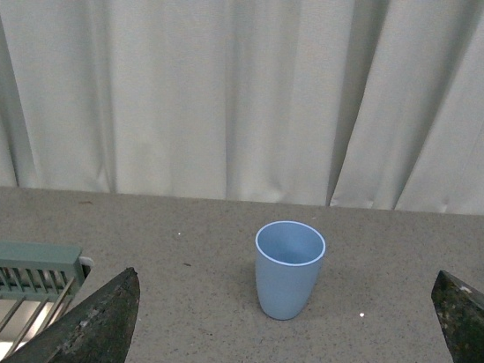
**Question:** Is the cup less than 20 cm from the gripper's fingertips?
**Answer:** no

